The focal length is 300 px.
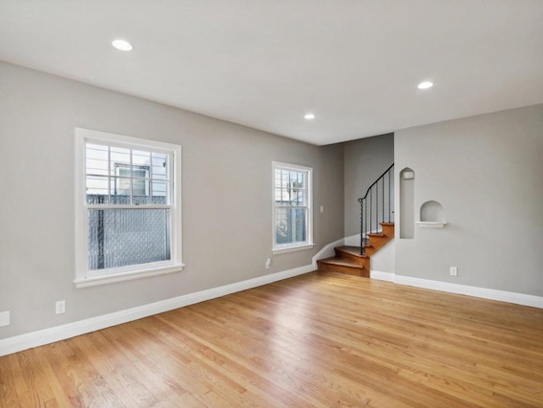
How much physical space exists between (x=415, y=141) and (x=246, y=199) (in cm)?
293

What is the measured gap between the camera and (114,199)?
3.40 metres

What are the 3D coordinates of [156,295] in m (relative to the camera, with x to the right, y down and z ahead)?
(-1.43, 1.14, 3.72)

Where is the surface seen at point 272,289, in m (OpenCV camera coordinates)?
(0.01, 1.37, 4.77)

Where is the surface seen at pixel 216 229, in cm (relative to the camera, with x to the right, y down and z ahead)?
(-82, 38, 440)

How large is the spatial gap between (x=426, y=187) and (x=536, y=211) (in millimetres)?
1370

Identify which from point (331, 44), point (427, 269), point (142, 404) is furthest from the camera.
point (427, 269)

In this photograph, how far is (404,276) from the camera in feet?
16.5

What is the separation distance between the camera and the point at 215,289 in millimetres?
4357

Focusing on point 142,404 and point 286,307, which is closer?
point 142,404

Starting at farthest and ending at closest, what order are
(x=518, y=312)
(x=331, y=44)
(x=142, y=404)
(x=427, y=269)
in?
1. (x=427, y=269)
2. (x=518, y=312)
3. (x=331, y=44)
4. (x=142, y=404)

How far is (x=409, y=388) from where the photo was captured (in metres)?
2.16

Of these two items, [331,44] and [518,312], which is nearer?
[331,44]

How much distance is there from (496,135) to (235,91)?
367 centimetres

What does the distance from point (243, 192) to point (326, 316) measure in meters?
2.26

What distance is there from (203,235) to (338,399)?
9.07ft

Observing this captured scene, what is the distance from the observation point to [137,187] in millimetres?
3623

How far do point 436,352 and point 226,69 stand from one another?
3247 millimetres

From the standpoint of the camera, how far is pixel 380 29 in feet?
7.27

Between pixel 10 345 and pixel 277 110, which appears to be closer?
pixel 10 345

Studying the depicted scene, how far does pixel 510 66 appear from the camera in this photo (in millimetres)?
2822

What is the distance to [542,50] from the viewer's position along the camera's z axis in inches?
99.6

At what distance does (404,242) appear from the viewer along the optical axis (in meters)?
5.03
